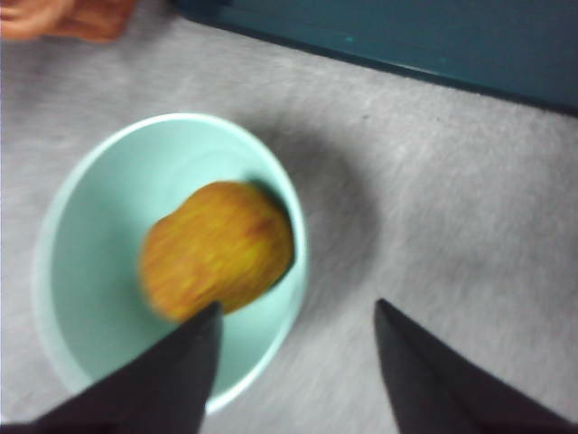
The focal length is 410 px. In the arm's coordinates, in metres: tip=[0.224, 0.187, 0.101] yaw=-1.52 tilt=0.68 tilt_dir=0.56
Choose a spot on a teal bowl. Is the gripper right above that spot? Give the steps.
Teal bowl: at (95, 320)
Going straight down, the gripper lands at: (354, 311)
Offset right in the image ≈ -0.107 m
Offset up in the image ≈ -0.006 m
Image right, in the arm's axes = (cos(yaw), sin(yaw)) = (cos(-1.52), sin(-1.52)) = (0.051, -0.999)
Image up, in the arm's axes = (-sin(yaw), cos(yaw)) = (0.999, 0.051)
Move = offset right * image right + offset up * image up = -0.107 * (0.051, -0.999) + (-0.006) * (0.999, 0.051) = (-0.011, 0.107) m
Goal = tip + move = (0.224, 0.187) + (-0.011, 0.107) = (0.213, 0.294) m
Distance to move = sqrt((-0.011)^2 + 0.107^2) = 0.108 m
Lined up (within 0.02 m)? 0.108 >= 0.02, so no
